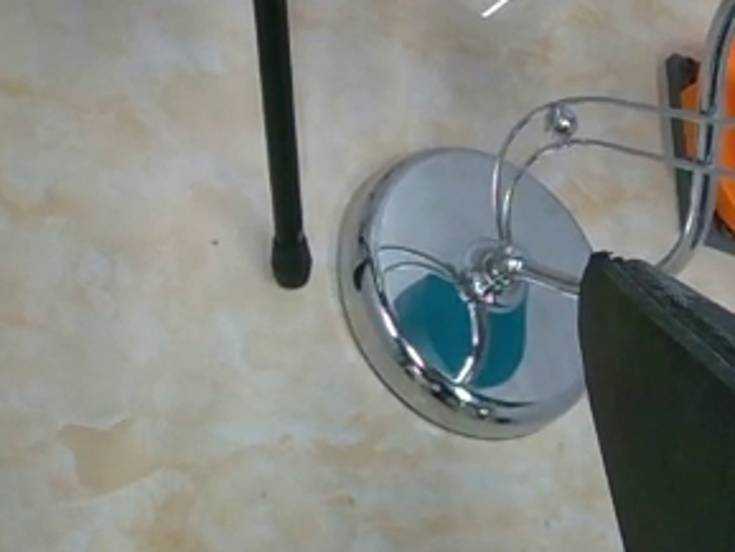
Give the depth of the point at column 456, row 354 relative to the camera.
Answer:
0.522m
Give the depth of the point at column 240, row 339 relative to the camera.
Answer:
0.492m
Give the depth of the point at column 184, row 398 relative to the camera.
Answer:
0.470m
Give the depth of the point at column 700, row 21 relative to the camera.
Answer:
0.735m
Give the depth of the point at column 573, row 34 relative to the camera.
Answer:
0.672m
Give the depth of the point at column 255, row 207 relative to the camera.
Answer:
0.520m
